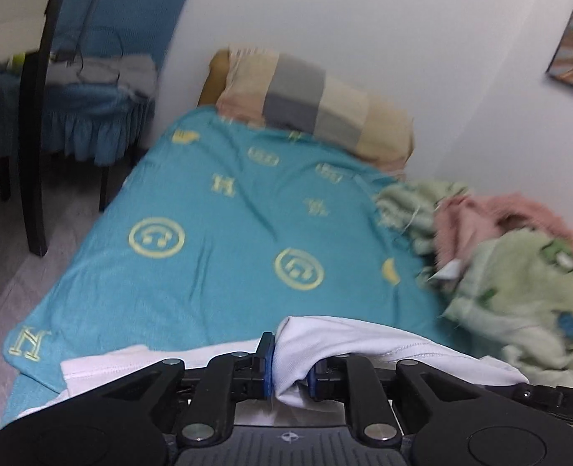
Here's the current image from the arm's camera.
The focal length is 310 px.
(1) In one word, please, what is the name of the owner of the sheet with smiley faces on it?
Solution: Unknown
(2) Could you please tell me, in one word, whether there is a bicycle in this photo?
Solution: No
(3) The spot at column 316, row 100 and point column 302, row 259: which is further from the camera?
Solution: The spot at column 316, row 100
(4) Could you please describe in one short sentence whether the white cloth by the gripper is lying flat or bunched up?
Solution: The white cloth is bunched up and pinched at the gripper.
